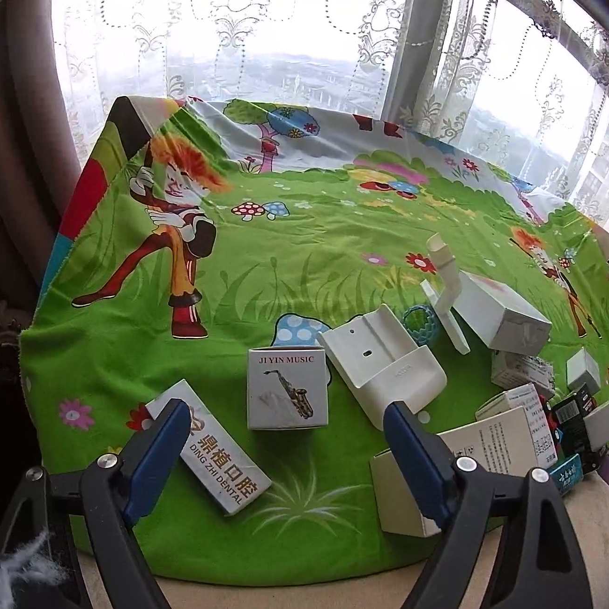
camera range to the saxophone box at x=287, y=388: 14 centimeters.
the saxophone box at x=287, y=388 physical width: 4 centimeters.
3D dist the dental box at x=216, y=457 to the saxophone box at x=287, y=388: 6 centimeters.
